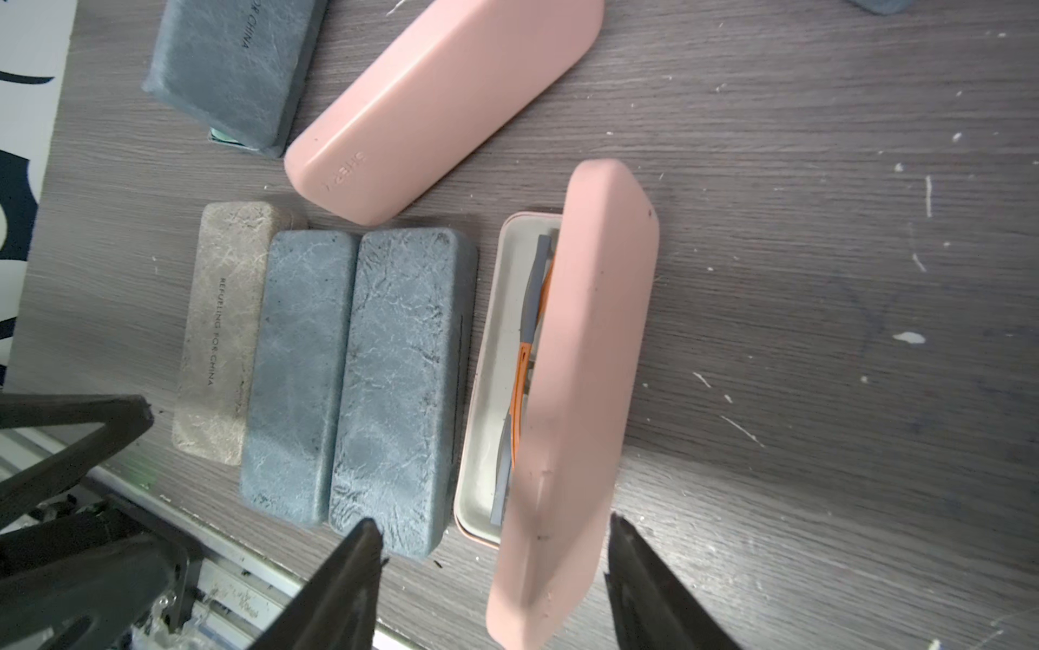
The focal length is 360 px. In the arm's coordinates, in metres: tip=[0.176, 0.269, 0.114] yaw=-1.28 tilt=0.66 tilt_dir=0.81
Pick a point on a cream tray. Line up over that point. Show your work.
Cream tray: at (489, 394)
Going straight down, the gripper lands at: (531, 503)
Offset right in the picture ≈ -0.042 m
Offset up in the picture ≈ 0.027 m
Picture right, in the arm's axes = (cos(yaw), sin(yaw)) = (cos(-1.28), sin(-1.28)) = (0.287, -0.958)
Picture up, in the arm's axes = (-sin(yaw), cos(yaw)) = (0.958, 0.287)
Move = offset right × picture right + offset up × picture up = -0.042 × (0.287, -0.958) + 0.027 × (0.958, 0.287) = (0.014, 0.048) m
Goal = tip + move = (0.176, 0.269) + (0.014, 0.048) = (0.190, 0.317) m
Length of the move = √(0.014² + 0.048²) = 0.050 m
Already lined up (within 0.02 m)? 0.050 ≥ 0.02, so no
